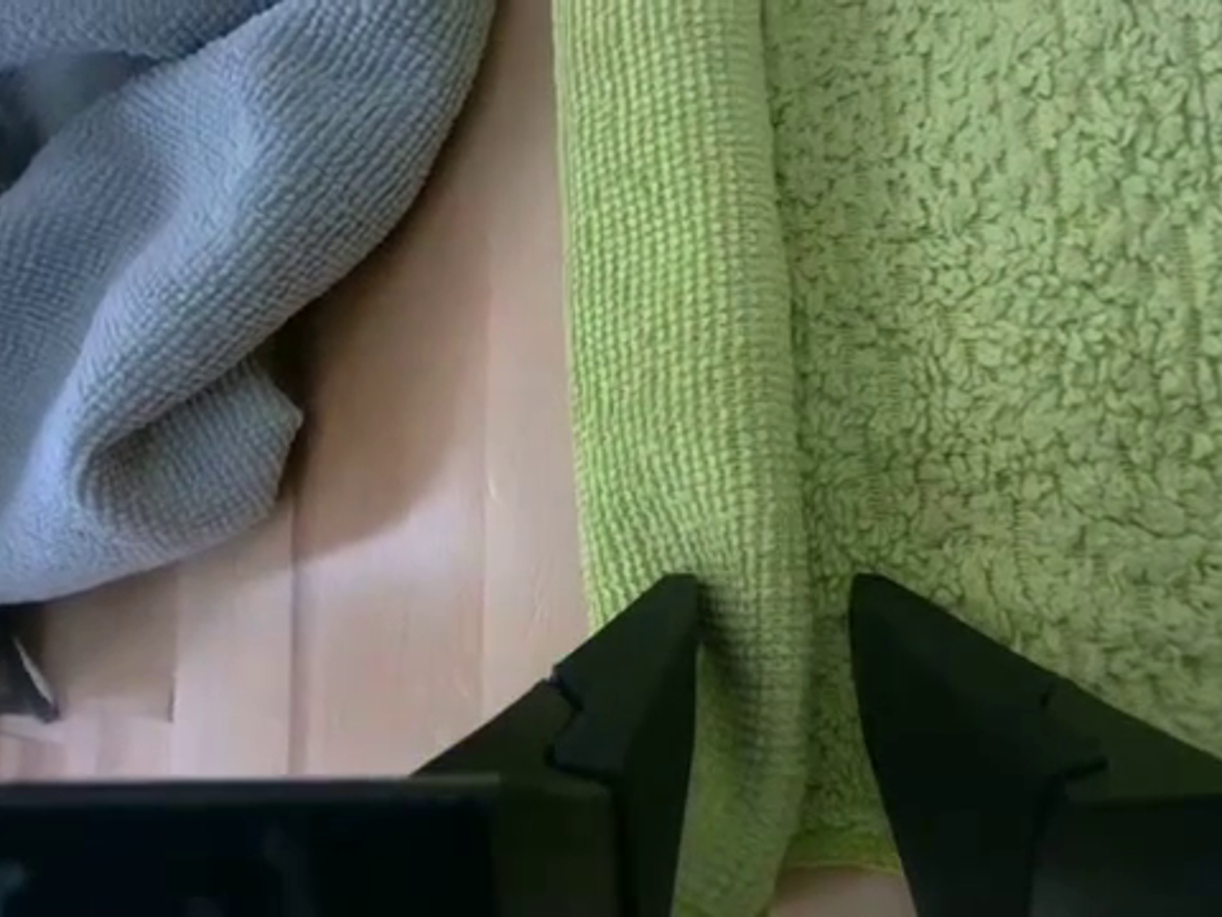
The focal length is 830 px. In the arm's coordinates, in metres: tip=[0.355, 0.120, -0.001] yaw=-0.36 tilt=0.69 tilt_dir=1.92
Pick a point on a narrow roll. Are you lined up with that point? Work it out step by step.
Narrow roll: pixel (673, 360)
Going straight down, the gripper lands at: (778, 610)
Gap right in the picture ≈ -0.006 m
Gap up in the picture ≈ 0.031 m
Picture right, in the arm's axes = (cos(yaw), sin(yaw)) = (cos(-0.36), sin(-0.36)) = (0.936, -0.352)
Picture up, in the arm's axes = (-sin(yaw), cos(yaw)) = (0.352, 0.936)
Move = gap right × picture right + gap up × picture up = -0.006 × (0.936, -0.352) + 0.031 × (0.352, 0.936) = (0.005, 0.031) m
Target = tip + move = (0.355, 0.120) + (0.005, 0.031) = (0.360, 0.151) m
Distance to move = √(0.005² + 0.031²) = 0.031 m
Lined up (within 0.02 m)? 0.031 ≥ 0.02, so no
